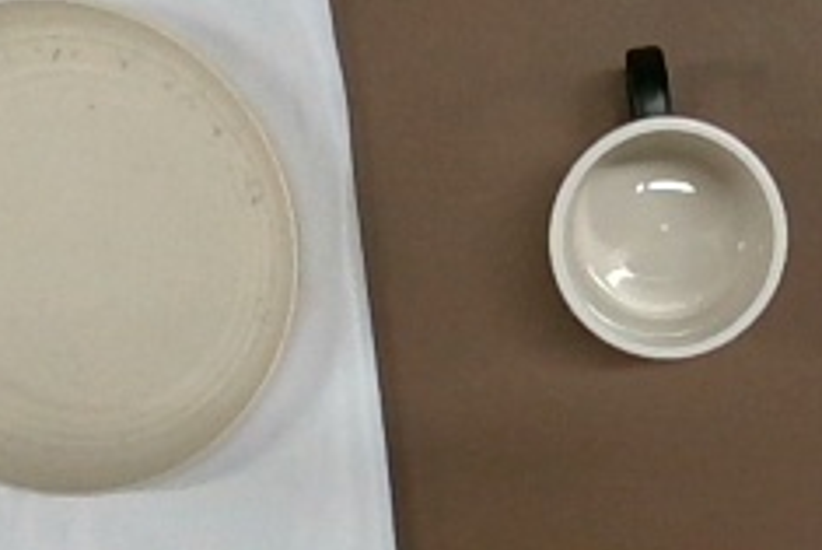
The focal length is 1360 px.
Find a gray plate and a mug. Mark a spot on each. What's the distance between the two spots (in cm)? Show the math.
Gray plate: at (61, 243), depth ≈ 64.0 cm
Mug: at (666, 239), depth ≈ 62.2 cm
Offset in the image plane ≈ 28.5 cm
Depth offset = 64.0 - 62.2 = 1.8 cm
Straight-line distance = sqrt(offset in the image plane^2 + depth offset^2) = sqrt(28.5^2 + 1.8^2) = 28.6 cm
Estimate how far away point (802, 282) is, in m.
0.632
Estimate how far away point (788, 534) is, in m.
0.655
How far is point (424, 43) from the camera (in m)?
0.621
